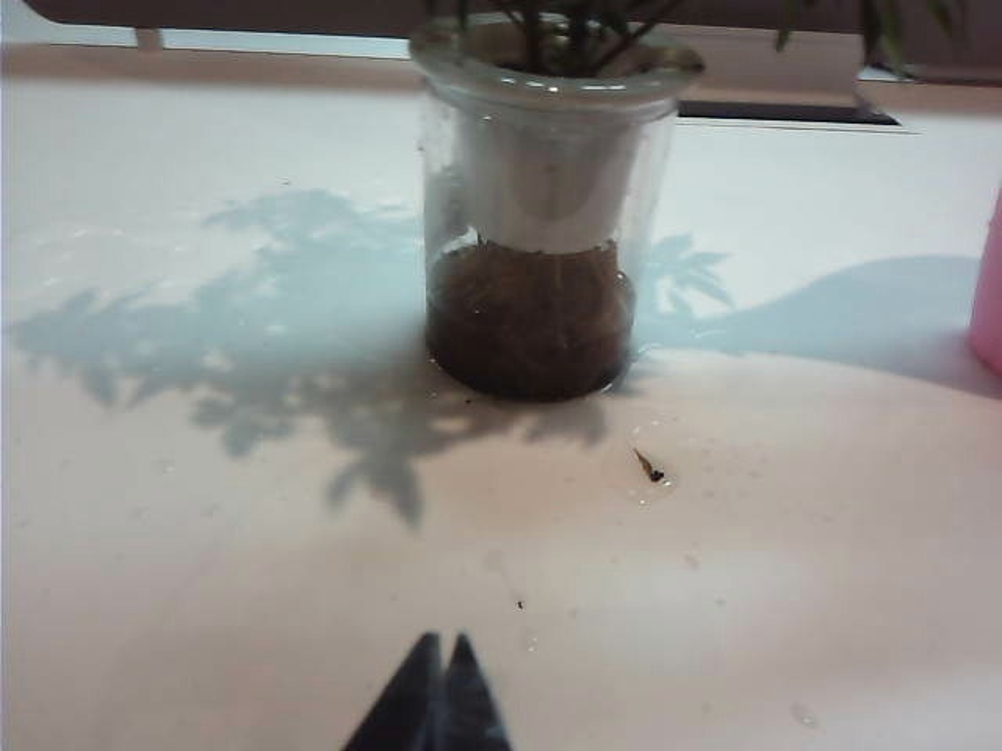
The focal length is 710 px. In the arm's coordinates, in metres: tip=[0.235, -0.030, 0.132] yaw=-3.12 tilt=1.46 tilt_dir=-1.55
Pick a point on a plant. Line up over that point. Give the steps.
Plant: pixel (575, 38)
Spot straight below the gripper: below the picture
Error right in the picture ≈ 0.027 m
Error up in the picture ≈ 0.238 m
Picture right, in the arm's axes = (cos(yaw), sin(yaw)) = (cos(-3.12), sin(-3.12)) = (-1.000, -0.022)
Picture up, in the arm's axes = (-sin(yaw), cos(yaw)) = (0.022, -1.000)
Move = error right × picture right + error up × picture up = 0.027 × (-1.000, -0.022) + 0.238 × (0.022, -1.000) = (-0.022, -0.239) m
Target = tip + move = (0.235, -0.030) + (-0.022, -0.239) = (0.213, -0.269) m
Distance to move = √((-0.022)² + (-0.239)²) = 0.240 m
Already lined up (within 0.02 m)? 0.240 ≥ 0.02, so no
